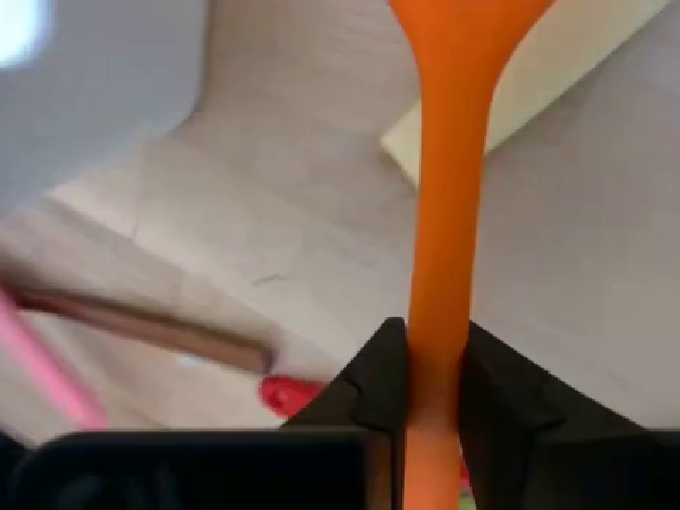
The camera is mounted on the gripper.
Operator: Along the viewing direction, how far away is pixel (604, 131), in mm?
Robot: 99 mm
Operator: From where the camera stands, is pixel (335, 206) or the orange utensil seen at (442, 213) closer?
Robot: the orange utensil seen at (442, 213)
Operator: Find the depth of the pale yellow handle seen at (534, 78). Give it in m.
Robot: 0.099 m
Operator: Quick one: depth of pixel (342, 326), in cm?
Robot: 15.4 cm
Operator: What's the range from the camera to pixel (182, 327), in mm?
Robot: 180 mm
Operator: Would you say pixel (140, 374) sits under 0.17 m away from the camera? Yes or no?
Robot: no
